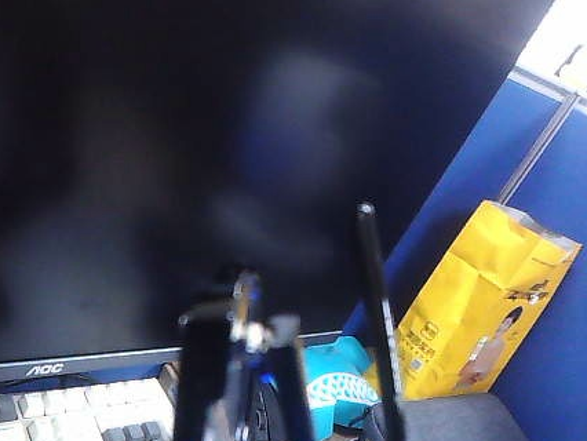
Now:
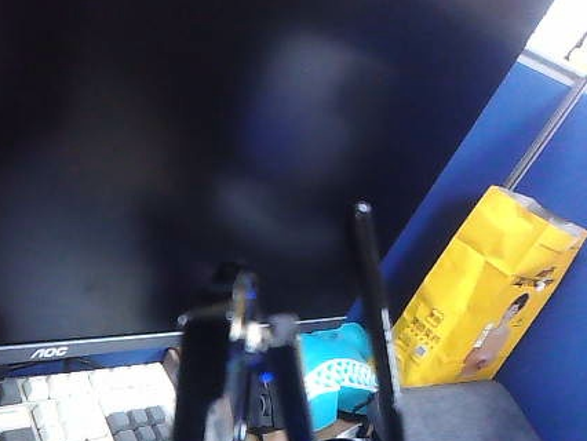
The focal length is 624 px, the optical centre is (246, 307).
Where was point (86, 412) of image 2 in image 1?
[82, 428]
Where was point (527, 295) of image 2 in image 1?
[520, 308]
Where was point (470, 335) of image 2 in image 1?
[465, 348]
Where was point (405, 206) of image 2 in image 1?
[399, 221]
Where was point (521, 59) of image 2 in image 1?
[512, 76]
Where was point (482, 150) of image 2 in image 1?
[475, 165]
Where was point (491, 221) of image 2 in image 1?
[484, 234]
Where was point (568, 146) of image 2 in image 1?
[559, 161]
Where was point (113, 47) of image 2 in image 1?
[109, 68]
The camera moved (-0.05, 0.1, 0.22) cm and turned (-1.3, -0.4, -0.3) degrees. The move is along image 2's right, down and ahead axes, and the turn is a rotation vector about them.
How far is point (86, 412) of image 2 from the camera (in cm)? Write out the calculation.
Match in image 1: (82, 428)
Lens distortion: small
Without the rotation = (82, 428) rotated by (1.3, 0.4, 0.3) degrees = (87, 412)
Disparity in x = 87 − 86 = 1 px, too small to triangulate
Estimated depth ≈ 55.7 cm
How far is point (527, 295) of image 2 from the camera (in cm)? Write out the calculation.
Match in image 1: (520, 308)
Lens distortion: small
Without the rotation = (520, 308) rotated by (1.3, 0.4, 0.3) degrees = (525, 295)
Disparity in x = 525 − 527 = -2 px, too small to triangulate
Estimated depth ≈ 74.7 cm
